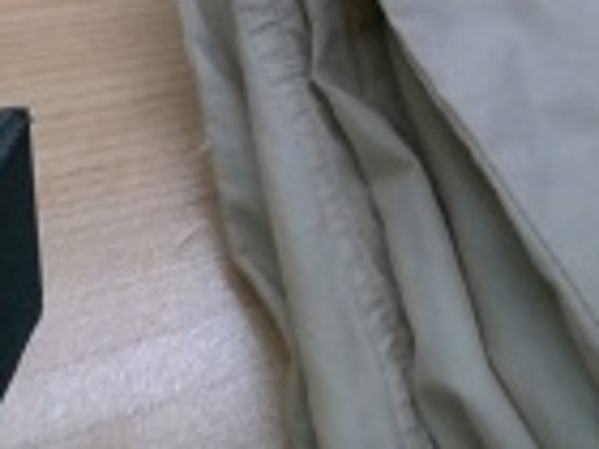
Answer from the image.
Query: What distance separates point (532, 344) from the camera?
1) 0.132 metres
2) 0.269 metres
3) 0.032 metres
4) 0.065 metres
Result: 1
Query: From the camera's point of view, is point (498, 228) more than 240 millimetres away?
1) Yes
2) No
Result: 2
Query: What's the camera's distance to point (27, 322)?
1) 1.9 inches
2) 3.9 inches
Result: 2
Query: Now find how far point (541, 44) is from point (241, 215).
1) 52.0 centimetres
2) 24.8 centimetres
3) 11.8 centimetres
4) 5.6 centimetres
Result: 4
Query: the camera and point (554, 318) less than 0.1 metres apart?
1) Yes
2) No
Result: 2
